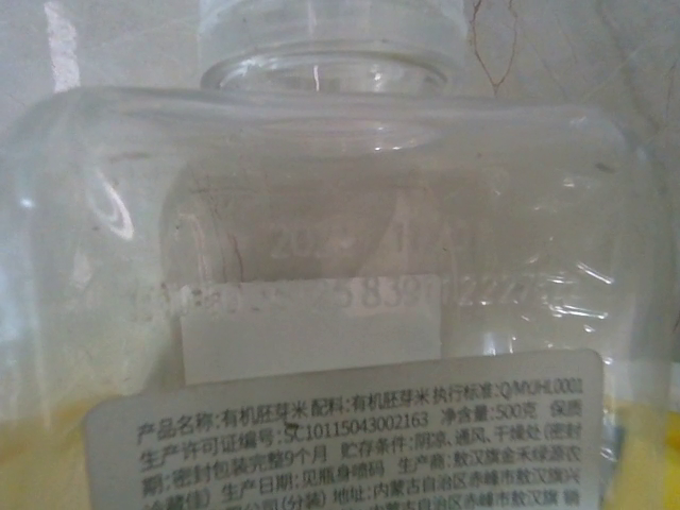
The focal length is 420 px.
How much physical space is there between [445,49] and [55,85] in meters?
0.09

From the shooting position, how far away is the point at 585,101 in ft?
0.34

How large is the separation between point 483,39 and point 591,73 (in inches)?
1.18

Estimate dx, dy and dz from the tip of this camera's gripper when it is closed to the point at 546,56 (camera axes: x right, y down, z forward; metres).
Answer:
(0.050, -0.084, 0.009)

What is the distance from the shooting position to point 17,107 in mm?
84

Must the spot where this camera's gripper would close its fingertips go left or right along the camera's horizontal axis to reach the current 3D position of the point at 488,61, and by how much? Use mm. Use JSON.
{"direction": "right", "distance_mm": 35}

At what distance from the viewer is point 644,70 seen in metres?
0.11

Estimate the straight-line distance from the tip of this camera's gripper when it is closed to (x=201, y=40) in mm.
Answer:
86

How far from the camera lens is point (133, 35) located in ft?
0.28

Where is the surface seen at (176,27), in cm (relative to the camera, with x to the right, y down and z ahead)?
(-3.3, -4.8, 8.7)

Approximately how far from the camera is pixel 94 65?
0.09 m

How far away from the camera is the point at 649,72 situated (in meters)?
0.11

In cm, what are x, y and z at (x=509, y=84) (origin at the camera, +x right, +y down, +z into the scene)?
(4.2, -4.2, 10.1)

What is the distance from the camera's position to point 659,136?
0.357ft

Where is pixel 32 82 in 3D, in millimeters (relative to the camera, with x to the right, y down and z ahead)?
(-61, -35, 84)

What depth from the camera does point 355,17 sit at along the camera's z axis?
9.1 centimetres

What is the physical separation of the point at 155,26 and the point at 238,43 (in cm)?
1.7

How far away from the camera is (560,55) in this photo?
0.10 m

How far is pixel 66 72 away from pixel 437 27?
0.264 ft

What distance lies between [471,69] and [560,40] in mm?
25

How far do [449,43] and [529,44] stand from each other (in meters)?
0.02
